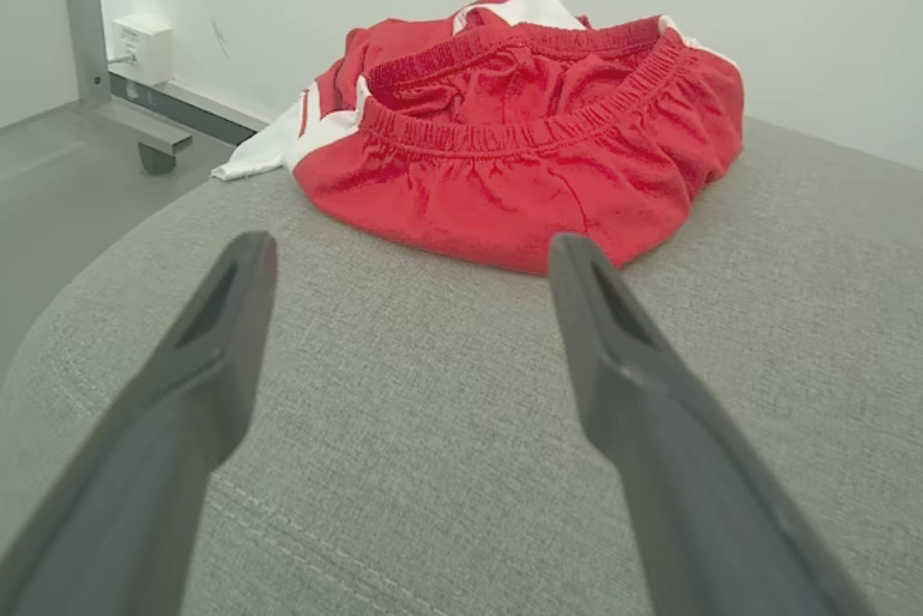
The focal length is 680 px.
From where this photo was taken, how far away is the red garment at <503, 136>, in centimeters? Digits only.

33.4

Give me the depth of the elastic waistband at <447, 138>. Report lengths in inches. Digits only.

13.4

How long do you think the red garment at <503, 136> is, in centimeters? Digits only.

23.8

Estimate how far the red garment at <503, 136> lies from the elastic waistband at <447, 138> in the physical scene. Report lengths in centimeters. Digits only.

2.8

